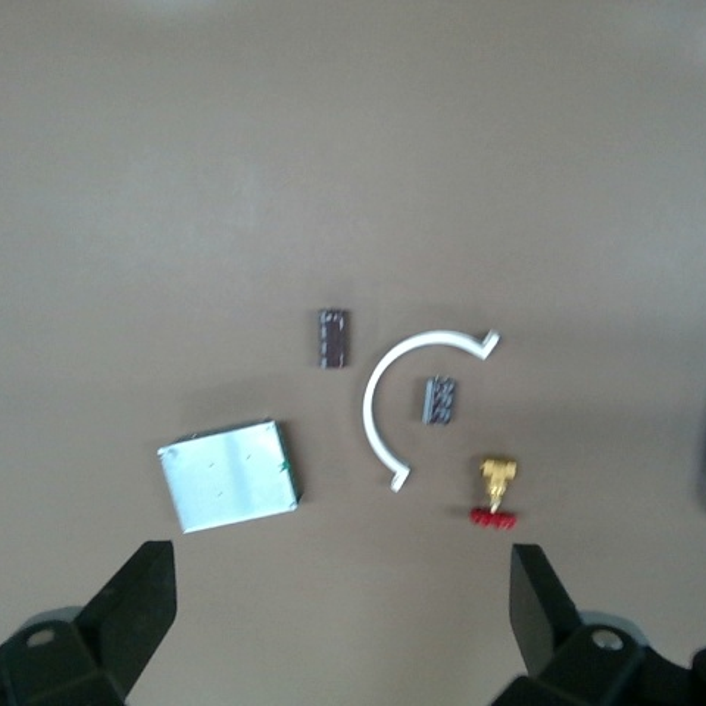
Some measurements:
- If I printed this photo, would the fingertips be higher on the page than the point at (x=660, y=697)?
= yes
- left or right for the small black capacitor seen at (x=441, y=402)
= right
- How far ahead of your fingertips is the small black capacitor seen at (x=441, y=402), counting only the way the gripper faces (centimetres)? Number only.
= 44.2
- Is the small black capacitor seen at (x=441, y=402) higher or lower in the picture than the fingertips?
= higher
